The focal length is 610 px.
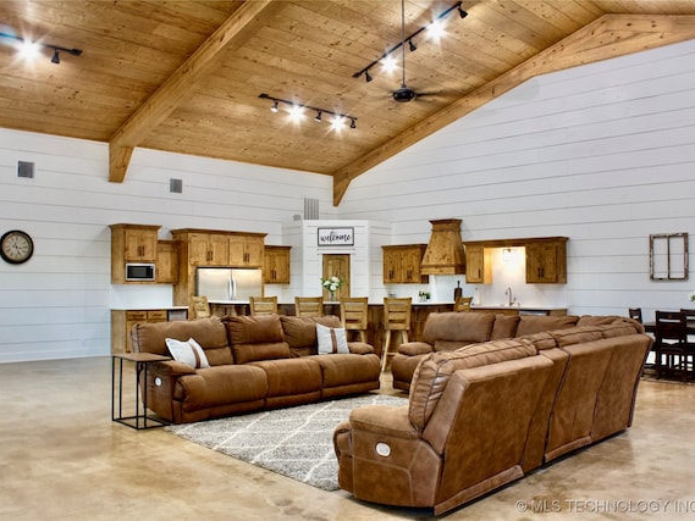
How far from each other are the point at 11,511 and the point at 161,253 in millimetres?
7943

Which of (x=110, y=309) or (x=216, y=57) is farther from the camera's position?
(x=110, y=309)

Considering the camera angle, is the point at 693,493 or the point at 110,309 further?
the point at 110,309

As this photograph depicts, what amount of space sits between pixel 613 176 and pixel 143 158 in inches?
315

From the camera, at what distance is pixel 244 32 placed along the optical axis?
7579mm

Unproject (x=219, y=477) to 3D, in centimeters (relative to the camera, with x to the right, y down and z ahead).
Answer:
(-81, 137, 388)

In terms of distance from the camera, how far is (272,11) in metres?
7.28

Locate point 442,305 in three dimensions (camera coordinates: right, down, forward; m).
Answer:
(1.43, 0.68, 9.24)

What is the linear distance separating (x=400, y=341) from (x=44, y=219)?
601 cm

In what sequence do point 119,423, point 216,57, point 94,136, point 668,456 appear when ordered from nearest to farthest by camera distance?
point 668,456 < point 119,423 < point 216,57 < point 94,136

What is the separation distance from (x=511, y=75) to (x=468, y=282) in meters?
3.76

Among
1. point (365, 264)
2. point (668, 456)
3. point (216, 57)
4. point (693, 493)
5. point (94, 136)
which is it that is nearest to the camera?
point (693, 493)

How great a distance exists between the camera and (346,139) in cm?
1228

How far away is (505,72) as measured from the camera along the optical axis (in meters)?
10.8

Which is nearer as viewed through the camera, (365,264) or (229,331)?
(229,331)

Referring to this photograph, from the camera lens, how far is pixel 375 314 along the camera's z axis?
8679mm

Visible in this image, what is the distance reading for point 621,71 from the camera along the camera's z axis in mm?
9582

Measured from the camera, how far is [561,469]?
403cm

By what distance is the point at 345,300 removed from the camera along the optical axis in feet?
27.2

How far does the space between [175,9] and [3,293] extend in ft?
17.0

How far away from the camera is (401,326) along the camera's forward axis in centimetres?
821

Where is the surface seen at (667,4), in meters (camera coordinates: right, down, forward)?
(4.37, -3.50, 8.39)

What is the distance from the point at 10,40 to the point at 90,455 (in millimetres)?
5589
